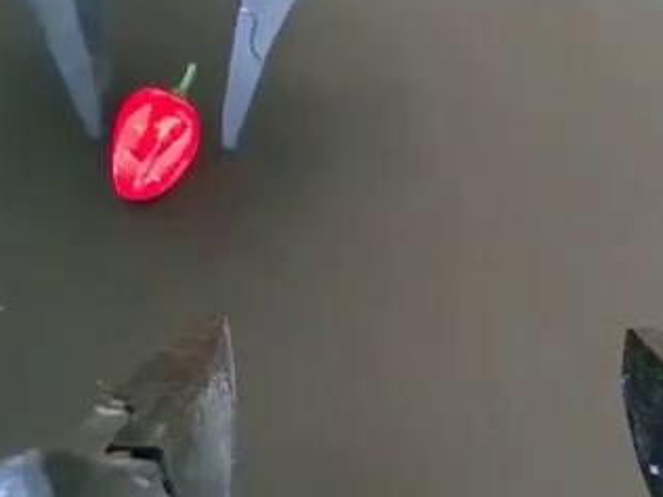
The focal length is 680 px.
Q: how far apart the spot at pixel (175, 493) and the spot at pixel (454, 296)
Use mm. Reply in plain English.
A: The vector from the spot at pixel (175, 493) to the spot at pixel (454, 296) has a length of 186 millimetres.
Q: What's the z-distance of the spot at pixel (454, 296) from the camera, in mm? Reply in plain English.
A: The distance from the camera to the spot at pixel (454, 296) is 246 millimetres.
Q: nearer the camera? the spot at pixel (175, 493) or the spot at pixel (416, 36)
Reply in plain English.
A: For the spot at pixel (175, 493) versus the spot at pixel (416, 36), closer to the camera is the spot at pixel (175, 493).
